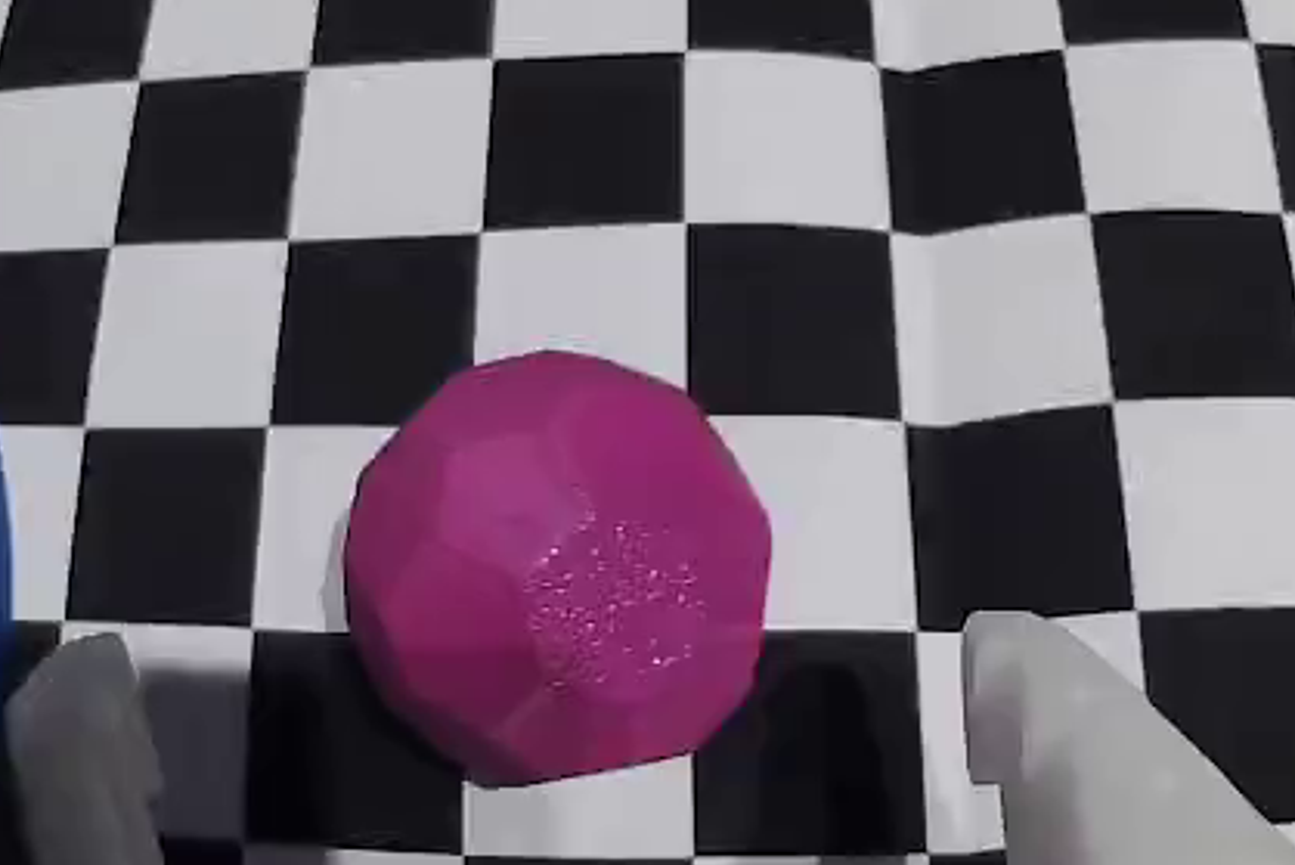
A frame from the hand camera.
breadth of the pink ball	3.2 cm
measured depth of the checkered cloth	16.9 cm
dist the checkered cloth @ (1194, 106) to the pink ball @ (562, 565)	8.6 cm
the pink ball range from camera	11.7 cm
